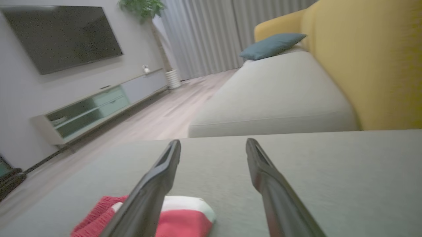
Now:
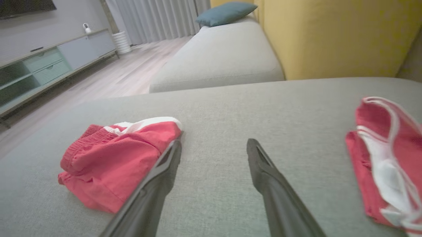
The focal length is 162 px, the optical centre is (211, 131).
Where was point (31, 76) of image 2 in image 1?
[97, 109]
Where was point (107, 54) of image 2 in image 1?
[160, 89]
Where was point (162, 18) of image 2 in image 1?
[209, 56]
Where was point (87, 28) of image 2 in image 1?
[146, 68]
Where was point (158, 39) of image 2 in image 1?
[205, 74]
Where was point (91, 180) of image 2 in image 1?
out of view
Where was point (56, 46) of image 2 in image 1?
[120, 85]
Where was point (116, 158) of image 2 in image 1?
out of view
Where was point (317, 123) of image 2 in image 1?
out of view
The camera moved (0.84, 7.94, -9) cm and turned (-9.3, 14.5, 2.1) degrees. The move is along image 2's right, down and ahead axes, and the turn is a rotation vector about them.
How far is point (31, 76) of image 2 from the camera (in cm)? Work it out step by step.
Match in image 1: (97, 109)
Lens distortion: too large to triangulate
Depth by eye ≈ 164.9 cm
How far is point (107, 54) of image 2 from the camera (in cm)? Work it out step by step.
Match in image 1: (160, 89)
Lens distortion: small
Without the rotation = (160, 89) rotated by (9.3, -14.5, -2.1) degrees = (102, 55)
Shift in x = 102 - 107 = -5 px, too small to triangulate
Depth by eye ≈ 264.8 cm
